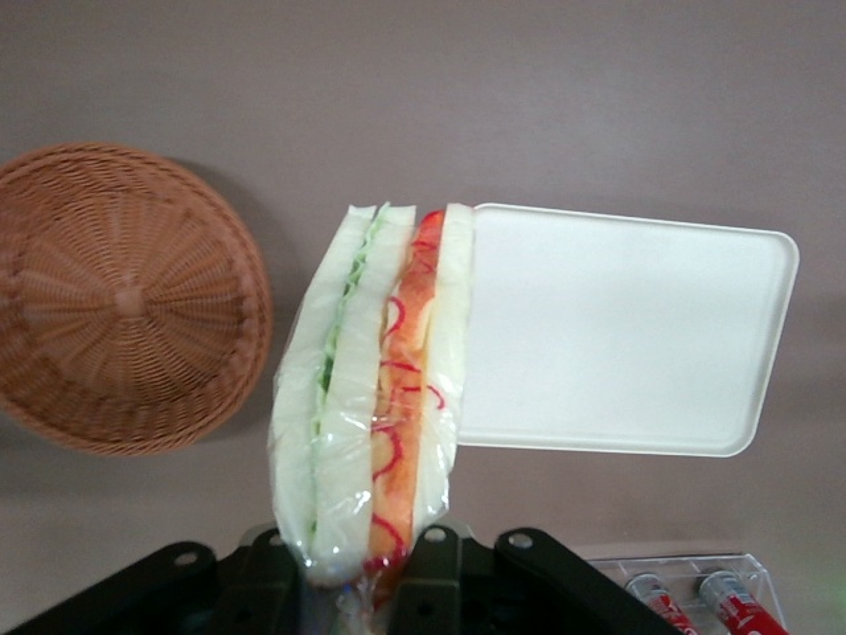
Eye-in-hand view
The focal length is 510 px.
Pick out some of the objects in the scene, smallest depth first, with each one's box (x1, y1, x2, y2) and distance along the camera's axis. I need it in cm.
1. brown wicker basket: [0, 143, 272, 455], 51.1 cm
2. white rectangular tray: [459, 204, 798, 456], 57.0 cm
3. red can: [625, 573, 699, 635], 64.4 cm
4. clear plastic container: [588, 553, 787, 635], 65.6 cm

